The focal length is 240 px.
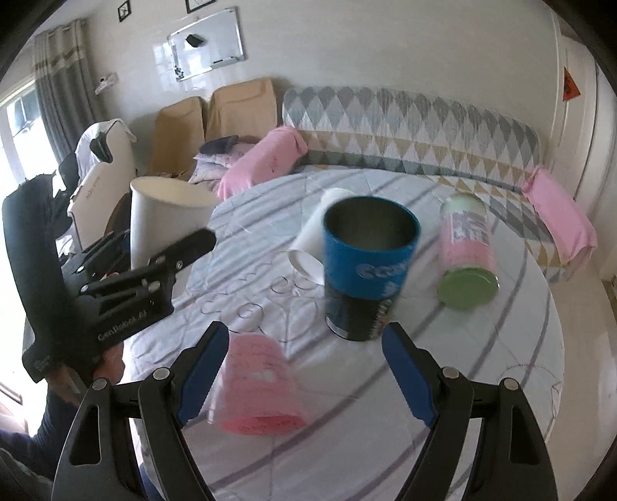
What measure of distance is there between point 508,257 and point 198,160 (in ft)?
4.77

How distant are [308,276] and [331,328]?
6.8 centimetres

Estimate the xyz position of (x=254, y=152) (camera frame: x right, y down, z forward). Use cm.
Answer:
(-21.4, -48.3, 93.1)

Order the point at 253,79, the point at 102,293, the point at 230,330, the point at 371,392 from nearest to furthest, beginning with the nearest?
1. the point at 102,293
2. the point at 371,392
3. the point at 230,330
4. the point at 253,79

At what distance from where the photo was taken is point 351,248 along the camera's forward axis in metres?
0.13

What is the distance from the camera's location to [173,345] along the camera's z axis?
0.21 m

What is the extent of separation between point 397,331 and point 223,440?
164 millimetres

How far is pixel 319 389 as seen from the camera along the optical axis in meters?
0.17

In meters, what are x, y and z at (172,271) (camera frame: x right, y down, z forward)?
(-0.081, 0.005, 0.130)

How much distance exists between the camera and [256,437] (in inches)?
5.89

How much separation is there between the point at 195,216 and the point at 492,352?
28.2cm

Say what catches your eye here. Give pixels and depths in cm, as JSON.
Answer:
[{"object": "patterned sofa", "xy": [405, 127], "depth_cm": 100.3}, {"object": "upright blue tumbler", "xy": [366, 266], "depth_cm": 13.5}, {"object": "green lid", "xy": [468, 288], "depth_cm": 18.2}, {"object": "round table", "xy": [501, 340], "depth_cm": 17.0}, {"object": "pink cup", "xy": [258, 389], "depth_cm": 12.8}]

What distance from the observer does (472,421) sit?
0.420 feet

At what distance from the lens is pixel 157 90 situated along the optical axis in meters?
1.24

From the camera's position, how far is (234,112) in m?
1.25

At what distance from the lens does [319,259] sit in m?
0.21

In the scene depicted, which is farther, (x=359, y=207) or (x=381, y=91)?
(x=381, y=91)

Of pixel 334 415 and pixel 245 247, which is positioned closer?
pixel 334 415
